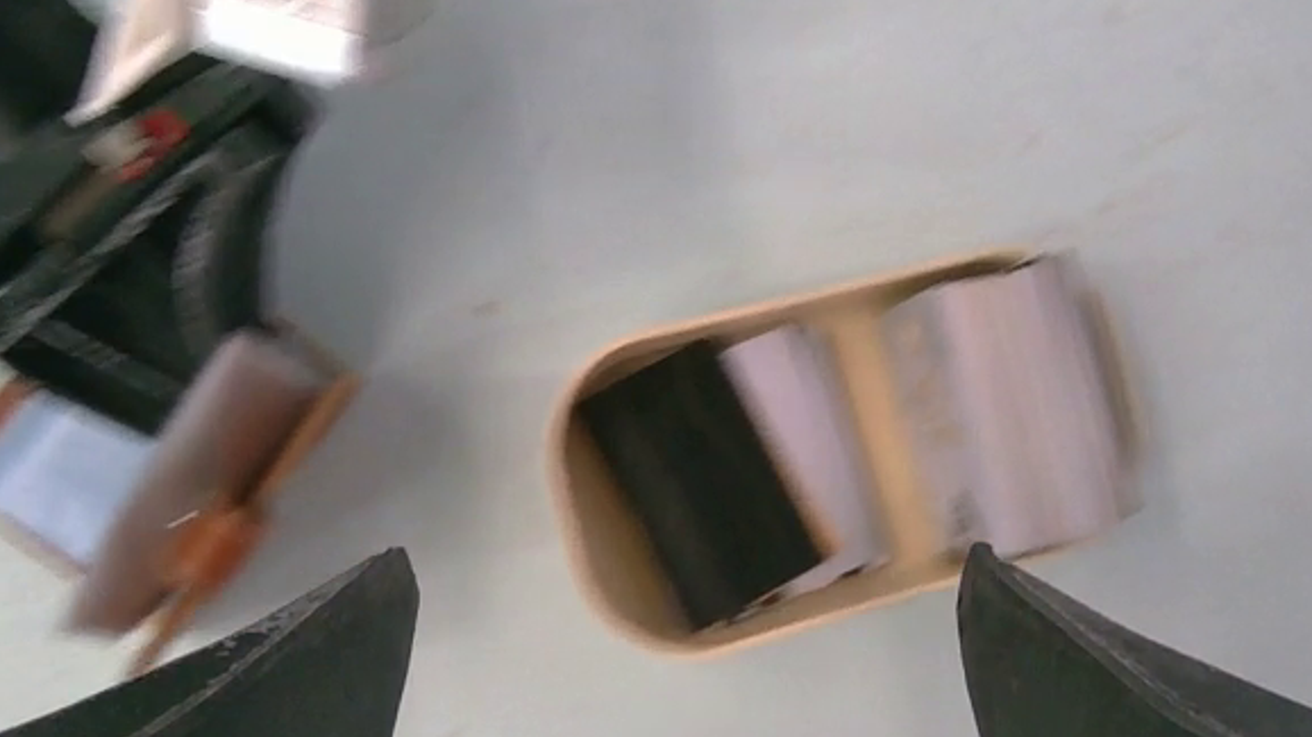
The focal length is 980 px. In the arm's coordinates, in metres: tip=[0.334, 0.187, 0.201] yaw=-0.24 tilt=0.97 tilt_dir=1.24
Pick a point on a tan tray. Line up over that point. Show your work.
Tan tray: pixel (582, 488)
Where the gripper would land: (610, 552)
Offset right in the image ≈ -0.009 m
Offset up in the image ≈ 0.021 m
Image right, in the arm's axes = (cos(yaw), sin(yaw)) = (cos(-0.24), sin(-0.24)) = (0.971, -0.238)
Image up, in the arm's axes = (-sin(yaw), cos(yaw)) = (0.238, 0.971)
Move = offset right × image right + offset up × image up = -0.009 × (0.971, -0.238) + 0.021 × (0.238, 0.971) = (-0.004, 0.023) m
Target = tip + move = (0.334, 0.187) + (-0.004, 0.023) = (0.330, 0.210) m
Distance to move = √((-0.004)² + 0.023²) = 0.023 m
Lined up before the move (within 0.02 m)? 0.023 ≥ 0.02, so no
